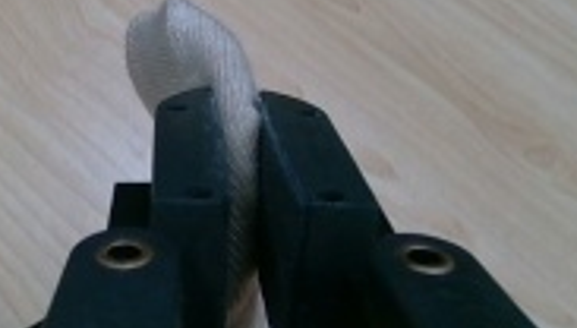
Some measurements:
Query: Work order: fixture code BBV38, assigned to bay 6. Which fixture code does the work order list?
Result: BBV38
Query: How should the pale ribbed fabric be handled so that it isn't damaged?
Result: Hold it with a gentle but steady grip and avoid stretching or snagging the knit.
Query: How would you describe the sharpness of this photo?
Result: Soft and slightly blurry
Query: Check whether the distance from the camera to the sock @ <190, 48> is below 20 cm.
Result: yes
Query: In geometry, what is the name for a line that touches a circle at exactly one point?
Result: It is called a tangent.
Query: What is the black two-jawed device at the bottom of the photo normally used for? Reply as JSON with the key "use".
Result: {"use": "gripping and holding objects"}
